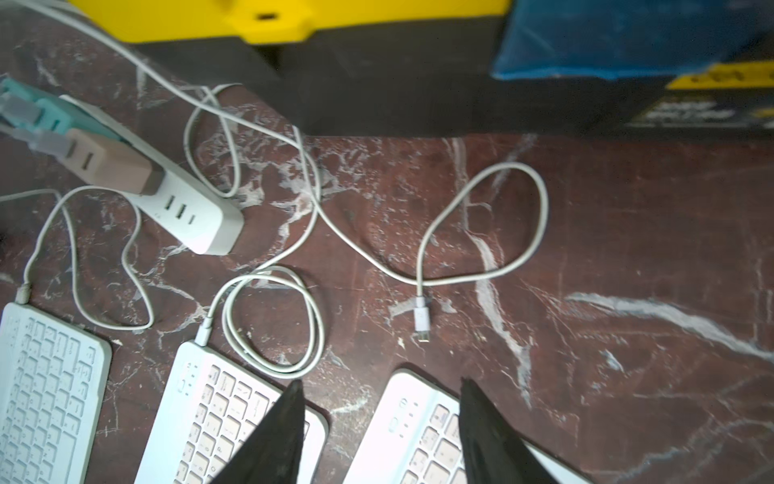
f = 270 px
**Question for the scene: gripper goes 300 millimetres ahead in its facing direction — is the plug at <103, 160> still beyond it?**
no

**how much do we translate the arm in the plane at right angles to the fingers to target the plug at <103, 160>
I need it in millimeters. Reply in plain English.**
Needs 193 millimetres to the left and 49 millimetres up to point at the plug at <103, 160>.

